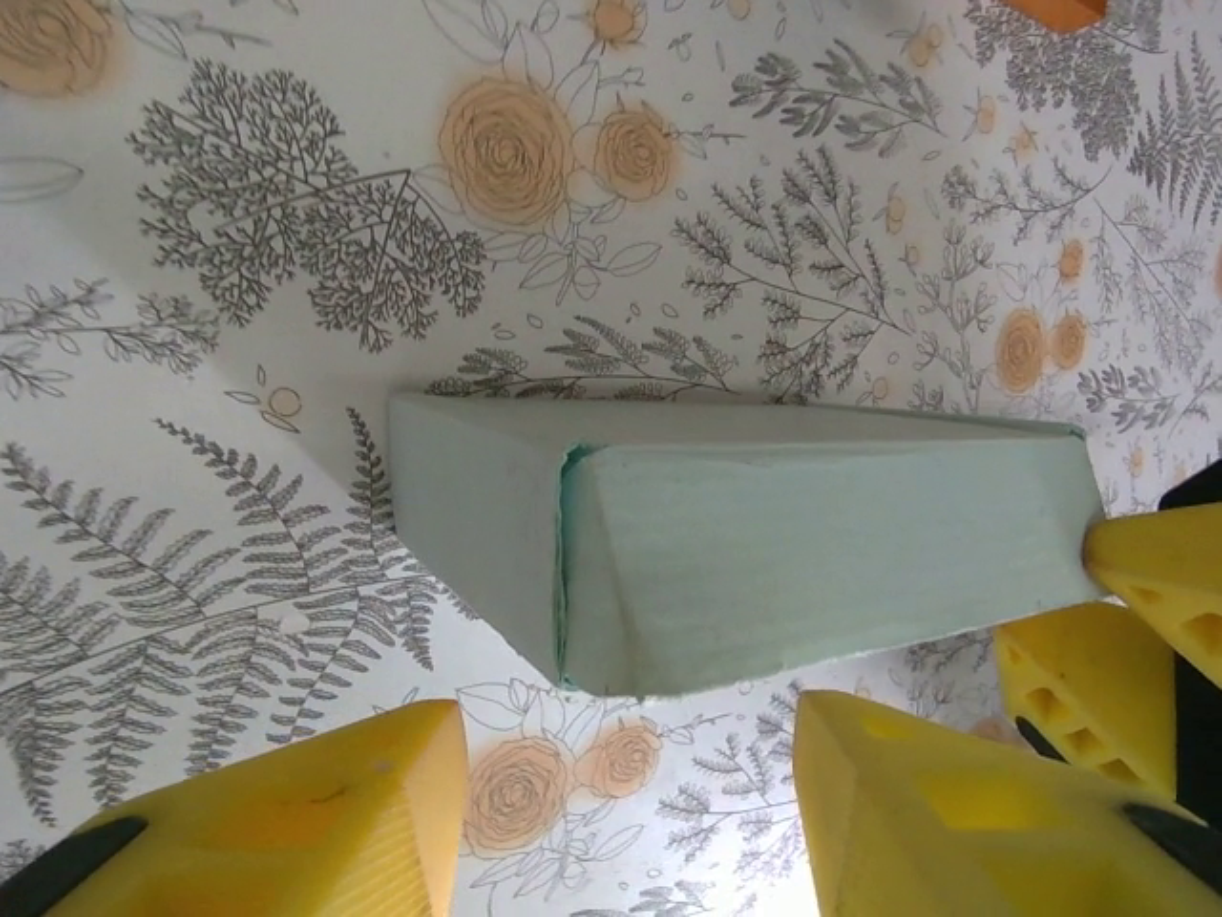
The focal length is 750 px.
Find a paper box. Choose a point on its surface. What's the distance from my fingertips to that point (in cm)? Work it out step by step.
Where the fingertips would meet: pixel (631, 732), depth ≈ 9.4 cm
Paper box: pixel (655, 549), depth ≈ 11.3 cm
Ahead = object depth - fingertip depth = 11.3 - 9.4 = 1.9 cm
Right of the fingertips ≈ 0.4 cm
Down from the fingertips ≈ -2.1 cm
Straight-line distance = sqrt(ahead^2 + right^2 + down^2) = sqrt(1.9^2 + 0.4^2 + (-2.1)^2) = 2.9 cm
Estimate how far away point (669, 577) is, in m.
0.113
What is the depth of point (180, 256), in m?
0.170
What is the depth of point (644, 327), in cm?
23.8
